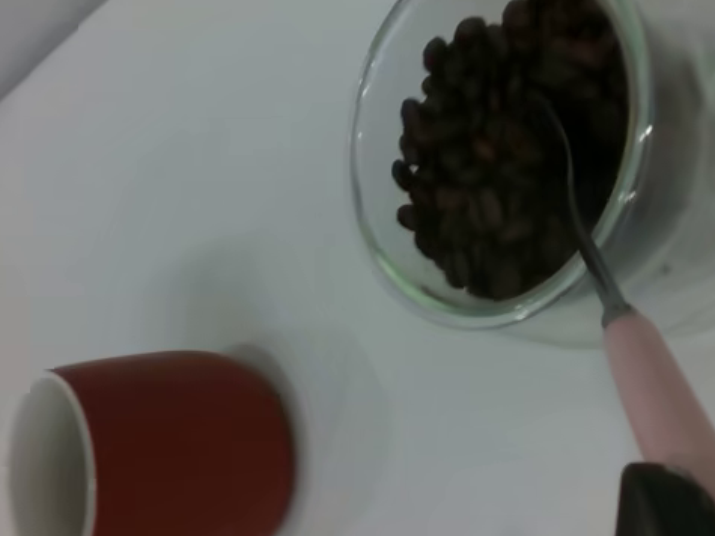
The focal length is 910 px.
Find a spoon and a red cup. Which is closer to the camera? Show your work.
Spoon: at (676, 437), depth ≈ 13.3 cm
Red cup: at (151, 461), depth ≈ 32.1 cm
Depths: 13.3 < 32.1
Closer: spoon
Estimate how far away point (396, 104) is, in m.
0.229
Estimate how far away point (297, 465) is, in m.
0.368
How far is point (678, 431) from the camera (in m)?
0.134
